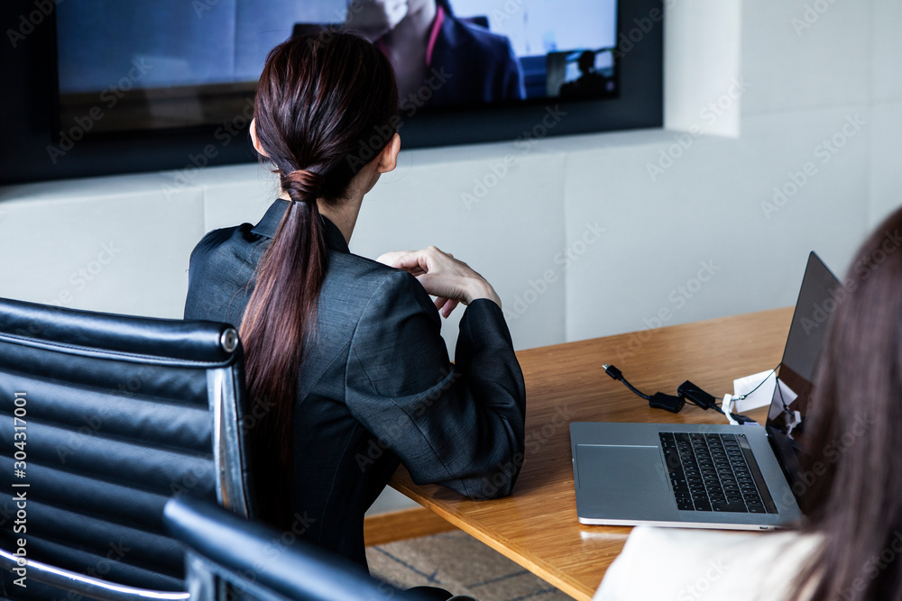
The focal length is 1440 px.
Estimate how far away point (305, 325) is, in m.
1.575
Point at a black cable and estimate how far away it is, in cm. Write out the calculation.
Location: (651, 399)
Edge pixels: (602, 366), (679, 409)
Span in the image = √((679 − 602)² + (409 − 366)²) = 88 px
Real span ≈ 11.8 cm
Distance = focal length × real span / span in the image = 1440 × 11.8 / 88 = 193.1 cm
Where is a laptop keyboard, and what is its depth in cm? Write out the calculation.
Location: (715, 473)
Edge pixels: (661, 445), (776, 506)
Span in the image = √((776 − 661)² + (506 − 445)²) = 130 px
Real span ≈ 15.0 cm
Distance = focal length × real span / span in the image = 1440 × 15.0 / 130 = 166.2 cm
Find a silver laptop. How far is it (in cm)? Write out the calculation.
Location: (711, 452)
Edge pixels: (584, 523), (838, 301)
Span in the image = √((838 − 584)² + (523 − 301)²) = 337 px
Real span ≈ 39.5 cm
Distance = focal length × real span / span in the image = 1440 × 39.5 / 337 = 168.8 cm
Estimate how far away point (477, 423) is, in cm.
161.3
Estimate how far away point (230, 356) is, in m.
1.391
